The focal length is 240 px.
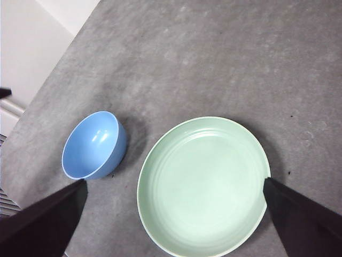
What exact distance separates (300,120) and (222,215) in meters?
0.17

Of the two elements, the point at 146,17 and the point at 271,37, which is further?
the point at 146,17

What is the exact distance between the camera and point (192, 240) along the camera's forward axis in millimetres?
327

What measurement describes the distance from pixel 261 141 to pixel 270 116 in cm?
4.1

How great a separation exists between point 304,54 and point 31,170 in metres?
0.64

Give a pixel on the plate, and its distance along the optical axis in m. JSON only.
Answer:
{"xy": [203, 185], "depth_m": 0.352}

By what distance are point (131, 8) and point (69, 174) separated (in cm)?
54.6

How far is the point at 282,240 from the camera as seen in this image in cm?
10.6

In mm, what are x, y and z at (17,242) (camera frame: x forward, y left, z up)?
(76, 50, -36)

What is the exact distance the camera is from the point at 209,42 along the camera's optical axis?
498mm

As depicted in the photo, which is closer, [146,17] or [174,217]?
[174,217]

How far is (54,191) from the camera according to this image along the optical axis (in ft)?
1.70

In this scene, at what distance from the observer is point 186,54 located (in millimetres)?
515

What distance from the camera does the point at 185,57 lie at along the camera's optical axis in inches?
20.16

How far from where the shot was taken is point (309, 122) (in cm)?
32.6

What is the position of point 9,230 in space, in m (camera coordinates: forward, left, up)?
(0.076, 0.052, -0.032)

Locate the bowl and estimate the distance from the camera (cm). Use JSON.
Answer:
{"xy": [93, 146], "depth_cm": 50.4}

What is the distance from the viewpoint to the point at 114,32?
723 mm

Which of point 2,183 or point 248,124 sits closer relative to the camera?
point 248,124
